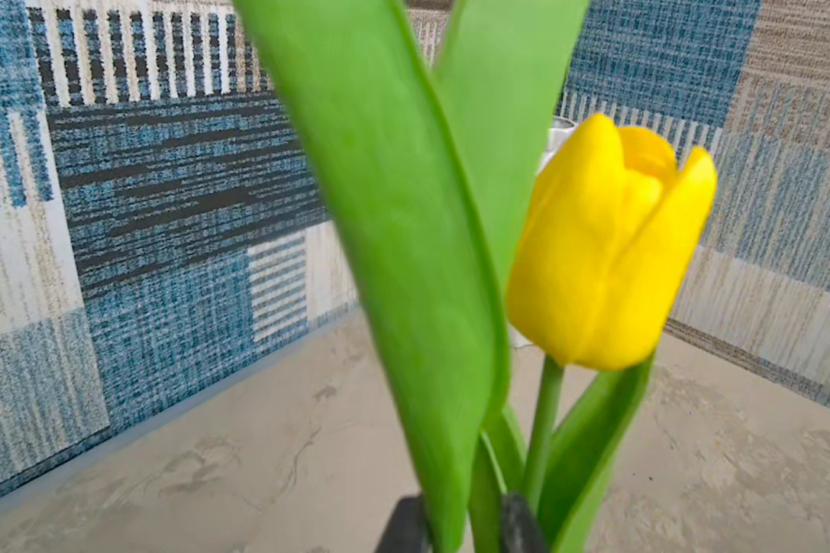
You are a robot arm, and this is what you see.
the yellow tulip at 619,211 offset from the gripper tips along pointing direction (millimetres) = 18
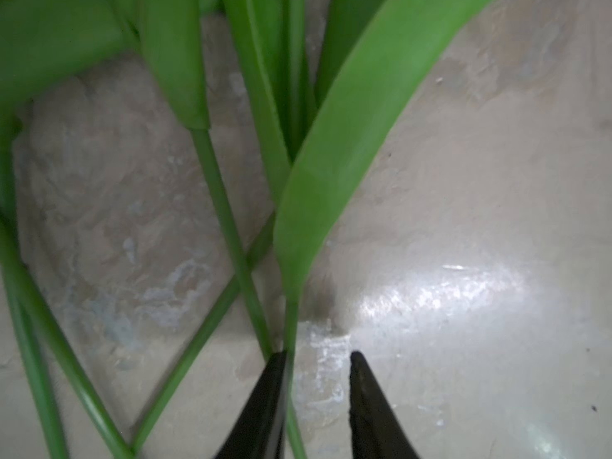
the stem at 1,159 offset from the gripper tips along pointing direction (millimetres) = 18
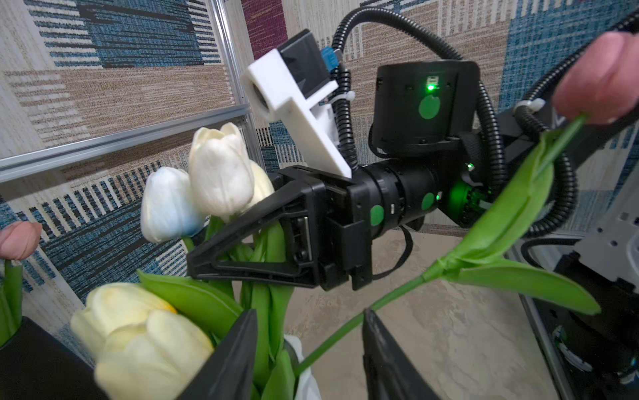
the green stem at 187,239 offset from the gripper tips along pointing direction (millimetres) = 50
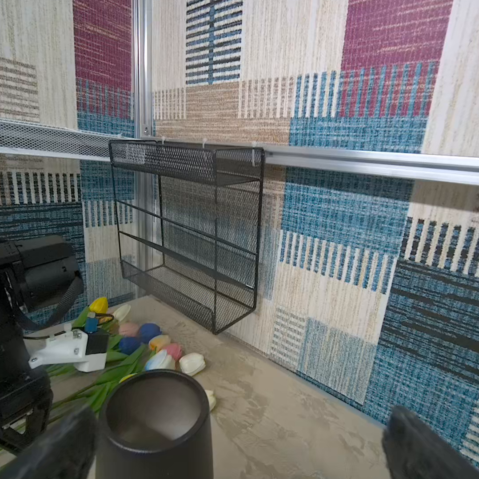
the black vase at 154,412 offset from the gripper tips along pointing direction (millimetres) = 92
